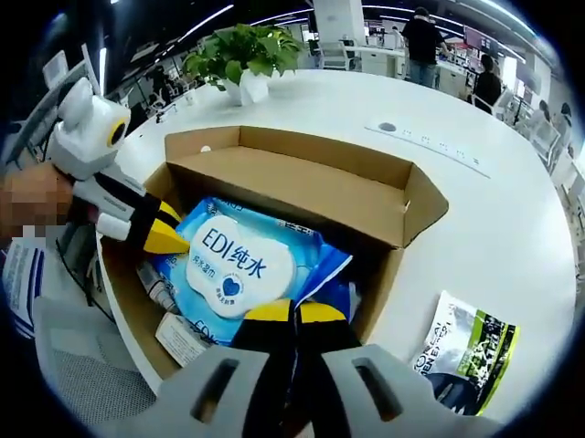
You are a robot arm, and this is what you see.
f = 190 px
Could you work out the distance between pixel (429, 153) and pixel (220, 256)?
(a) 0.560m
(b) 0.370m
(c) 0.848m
(b) 0.370m
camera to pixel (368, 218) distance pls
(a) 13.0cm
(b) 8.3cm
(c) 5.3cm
(a) 13.0cm
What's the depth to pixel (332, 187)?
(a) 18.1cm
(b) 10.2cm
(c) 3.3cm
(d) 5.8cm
(a) 18.1cm
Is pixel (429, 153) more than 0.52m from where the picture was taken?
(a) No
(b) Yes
(a) No
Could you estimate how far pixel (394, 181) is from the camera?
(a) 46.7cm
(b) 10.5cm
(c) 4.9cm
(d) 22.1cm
(d) 22.1cm
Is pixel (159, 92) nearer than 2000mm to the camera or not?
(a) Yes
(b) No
(b) No
